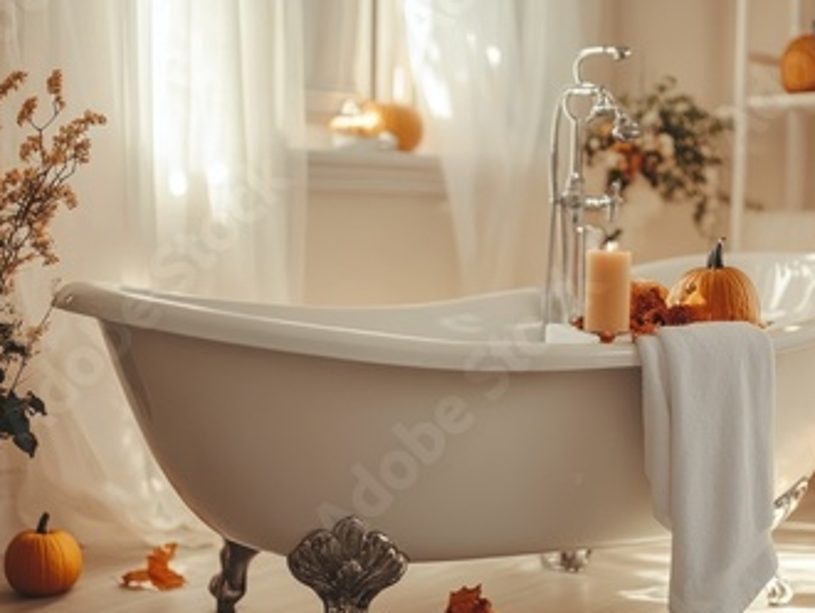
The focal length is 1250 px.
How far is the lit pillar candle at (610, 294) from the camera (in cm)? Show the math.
Opposite edges: (609, 247), (605, 341)
Physical size ≈ 16.0 cm
Size in pixels = √((609 - 605)² + (341 - 247)²) = 94 px
Depth = focal length · physical size / size in pixels = 1250 · 16.0 / 94 = 212.8 cm
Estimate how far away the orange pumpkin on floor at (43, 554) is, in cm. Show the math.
Opposite edges: (43, 512), (43, 597)
Physical size ≈ 16.7 cm
Size in pixels = 597 - 512 = 85 px
Depth = focal length · physical size / size in pixels = 1250 · 16.7 / 85 = 245.6 cm
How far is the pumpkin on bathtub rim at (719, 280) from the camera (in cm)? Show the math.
Opposite edges: (667, 301), (759, 301)
Physical size ≈ 17.8 cm
Size in pixels = 759 - 667 = 92 px
Depth = focal length · physical size / size in pixels = 1250 · 17.8 / 92 = 241.8 cm
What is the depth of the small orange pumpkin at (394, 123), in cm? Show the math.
Opposite edges: (371, 101), (413, 150)
Physical size ≈ 18.2 cm
Size in pixels = √((413 - 371)² + (150 - 101)²) = 65 px
Depth = focal length · physical size / size in pixels = 1250 · 18.2 / 65 = 350.0 cm
